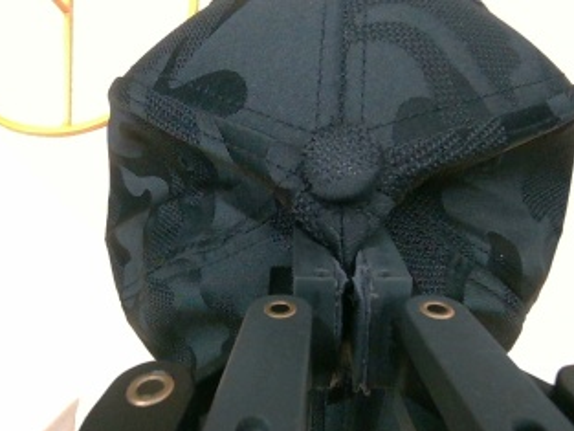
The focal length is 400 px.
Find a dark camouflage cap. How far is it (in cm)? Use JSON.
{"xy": [342, 120], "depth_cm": 9.0}
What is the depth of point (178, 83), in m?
0.097
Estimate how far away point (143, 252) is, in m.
0.110
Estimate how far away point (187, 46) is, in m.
0.099
